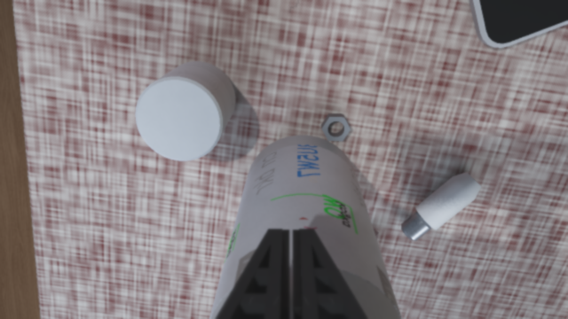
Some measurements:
- Which sits further from the lens, the bottle near column 310, row 199 or the spot at pixel column 221, row 38?
- It's the spot at pixel column 221, row 38.
- Guess how far the nut near column 338, row 135 is from the lens. Answer in centimetres. Roughly is fine.
- 22 cm.
- What's the length of the vector from the bottle near column 310, row 199 to the cylinder near column 185, row 111, in centimetres? Roughly is fine.
- About 7 cm apart.
